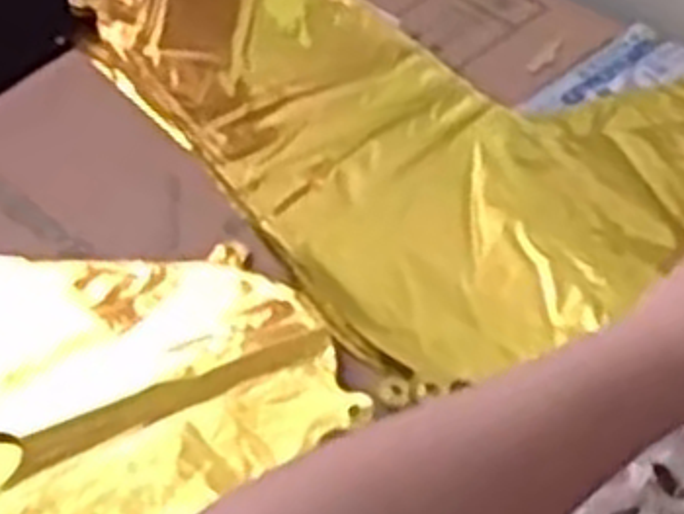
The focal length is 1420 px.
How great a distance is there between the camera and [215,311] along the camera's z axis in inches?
23.29

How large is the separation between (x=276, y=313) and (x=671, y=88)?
228mm

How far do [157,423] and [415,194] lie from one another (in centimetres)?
16.4

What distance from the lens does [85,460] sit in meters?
0.548

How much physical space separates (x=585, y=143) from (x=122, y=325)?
0.227m

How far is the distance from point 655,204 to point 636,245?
0.031 meters

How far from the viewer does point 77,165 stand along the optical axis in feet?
2.173

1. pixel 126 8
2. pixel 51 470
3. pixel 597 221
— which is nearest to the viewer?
pixel 51 470

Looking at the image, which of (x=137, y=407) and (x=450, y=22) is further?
(x=450, y=22)

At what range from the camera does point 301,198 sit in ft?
2.108

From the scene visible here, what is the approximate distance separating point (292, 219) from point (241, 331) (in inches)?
2.86

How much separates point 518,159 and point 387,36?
11.4cm

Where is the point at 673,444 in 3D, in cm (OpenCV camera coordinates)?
(12.2, 6.9, 52.0)

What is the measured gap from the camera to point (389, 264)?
24.07 inches

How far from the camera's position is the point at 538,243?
23.95 inches

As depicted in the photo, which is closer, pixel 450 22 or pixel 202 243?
pixel 202 243

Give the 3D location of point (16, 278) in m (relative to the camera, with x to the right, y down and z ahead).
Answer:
(-0.143, 0.009, 0.623)

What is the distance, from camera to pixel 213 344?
0.582m

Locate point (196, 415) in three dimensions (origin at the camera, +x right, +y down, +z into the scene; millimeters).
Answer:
(-57, 62, 557)

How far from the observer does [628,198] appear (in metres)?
0.629

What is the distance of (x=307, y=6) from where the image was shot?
74.6 centimetres

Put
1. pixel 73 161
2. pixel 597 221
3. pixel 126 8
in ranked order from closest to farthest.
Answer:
1. pixel 597 221
2. pixel 73 161
3. pixel 126 8

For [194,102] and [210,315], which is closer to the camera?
[210,315]
